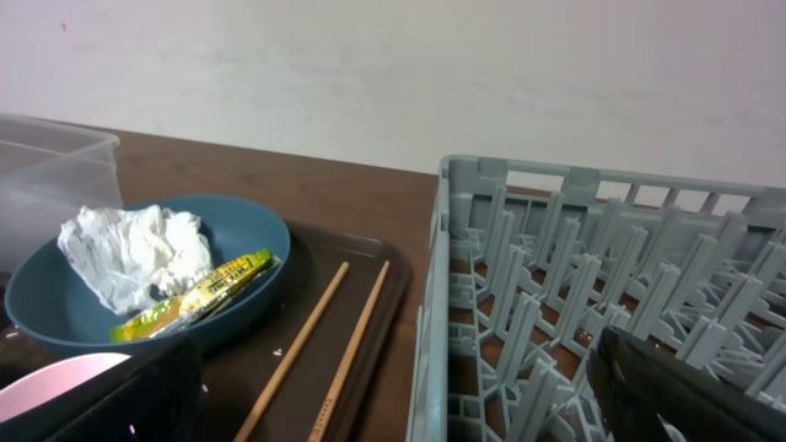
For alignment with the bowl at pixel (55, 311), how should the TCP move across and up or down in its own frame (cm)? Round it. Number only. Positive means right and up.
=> (-25, -12)
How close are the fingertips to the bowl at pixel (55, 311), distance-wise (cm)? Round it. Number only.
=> 32
